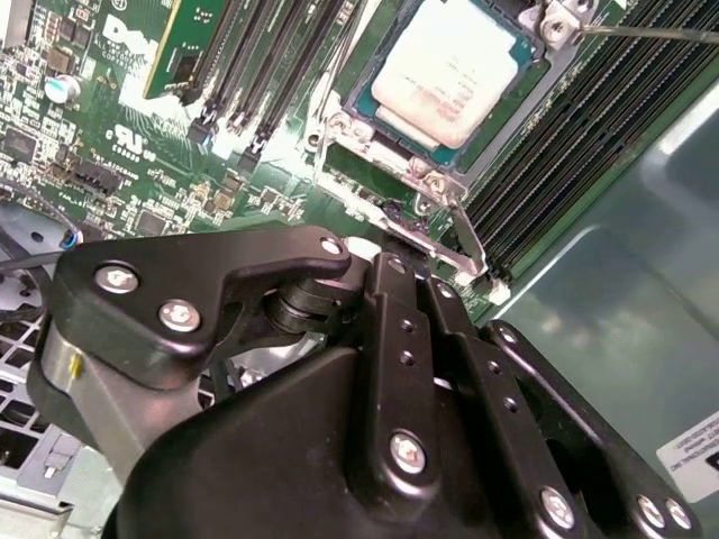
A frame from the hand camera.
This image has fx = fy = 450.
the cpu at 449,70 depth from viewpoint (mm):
160
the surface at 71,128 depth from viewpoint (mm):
178
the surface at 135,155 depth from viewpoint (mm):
184
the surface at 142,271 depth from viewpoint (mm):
76
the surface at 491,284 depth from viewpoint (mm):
201
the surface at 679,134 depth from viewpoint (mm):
177
